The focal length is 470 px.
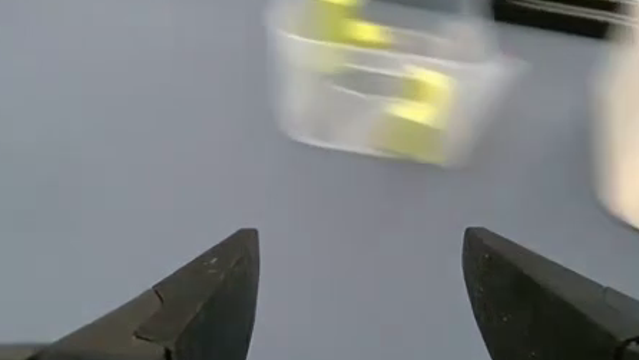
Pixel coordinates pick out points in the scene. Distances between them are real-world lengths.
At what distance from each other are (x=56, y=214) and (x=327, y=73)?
0.560 ft

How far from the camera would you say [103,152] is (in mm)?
289

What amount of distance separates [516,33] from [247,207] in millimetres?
328

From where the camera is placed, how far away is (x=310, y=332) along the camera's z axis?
0.221m

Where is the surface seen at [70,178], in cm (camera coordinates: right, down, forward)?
(-14.8, -0.1, 27.2)

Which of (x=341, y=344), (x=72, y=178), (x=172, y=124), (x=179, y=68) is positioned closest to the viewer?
(x=341, y=344)

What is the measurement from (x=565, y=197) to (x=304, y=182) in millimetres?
167

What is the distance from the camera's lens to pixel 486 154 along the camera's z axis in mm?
320

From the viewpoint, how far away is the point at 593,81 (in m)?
0.397

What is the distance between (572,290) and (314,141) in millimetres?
246

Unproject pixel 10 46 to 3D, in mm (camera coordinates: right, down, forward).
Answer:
(-243, -105, 358)

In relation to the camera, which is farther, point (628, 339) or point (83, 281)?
point (83, 281)

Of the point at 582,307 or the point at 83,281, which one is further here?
the point at 83,281

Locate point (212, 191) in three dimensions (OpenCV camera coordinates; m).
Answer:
(-0.063, 0.007, 0.275)

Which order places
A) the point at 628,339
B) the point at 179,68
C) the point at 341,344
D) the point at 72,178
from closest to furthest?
the point at 628,339 → the point at 341,344 → the point at 72,178 → the point at 179,68

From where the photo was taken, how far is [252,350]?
21.2 cm

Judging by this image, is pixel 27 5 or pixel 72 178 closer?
pixel 72 178

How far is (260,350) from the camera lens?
212mm

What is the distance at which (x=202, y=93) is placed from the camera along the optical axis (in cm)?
33.8

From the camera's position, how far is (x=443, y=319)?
0.231m

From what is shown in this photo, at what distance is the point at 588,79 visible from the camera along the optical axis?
0.396 m

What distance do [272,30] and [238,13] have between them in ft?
0.138

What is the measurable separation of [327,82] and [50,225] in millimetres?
173
